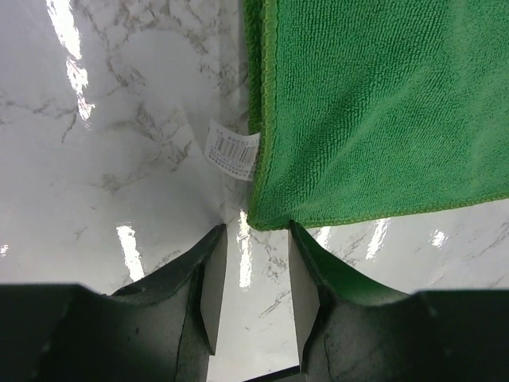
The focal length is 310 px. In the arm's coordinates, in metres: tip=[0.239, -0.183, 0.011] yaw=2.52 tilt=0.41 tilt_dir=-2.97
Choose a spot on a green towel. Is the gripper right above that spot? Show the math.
Green towel: at (378, 99)
Spot straight below the gripper: (255, 231)
Offset right in the picture ≈ 0.046 m
Offset up in the picture ≈ 0.063 m
Picture right, in the arm's axes = (cos(yaw), sin(yaw)) = (cos(2.52), sin(2.52)) = (-0.813, 0.582)
Picture up, in the arm's axes = (-sin(yaw), cos(yaw)) = (-0.582, -0.813)
Move = offset right × picture right + offset up × picture up = 0.046 × (-0.813, 0.582) + 0.063 × (-0.582, -0.813) = (-0.074, -0.024) m
Target = tip + move = (0.239, -0.183) + (-0.074, -0.024) = (0.165, -0.207) m
Distance to move = √((-0.074)² + (-0.024)²) = 0.078 m
Lined up (within 0.02 m)? 0.078 ≥ 0.02, so no
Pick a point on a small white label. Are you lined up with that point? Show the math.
Small white label: at (232, 151)
Spot straight below the gripper: (255, 231)
Offset right in the picture ≈ -0.011 m
Offset up in the picture ≈ 0.048 m
Picture right, in the arm's axes = (cos(yaw), sin(yaw)) = (cos(2.52), sin(2.52)) = (-0.813, 0.582)
Picture up, in the arm's axes = (-sin(yaw), cos(yaw)) = (-0.582, -0.813)
Move = offset right × picture right + offset up × picture up = -0.011 × (-0.813, 0.582) + 0.048 × (-0.582, -0.813) = (-0.019, -0.045) m
Target = tip + move = (0.239, -0.183) + (-0.019, -0.045) = (0.220, -0.228) m
Distance to move = √((-0.019)² + (-0.045)²) = 0.049 m
Lined up (within 0.02 m)? 0.049 ≥ 0.02, so no
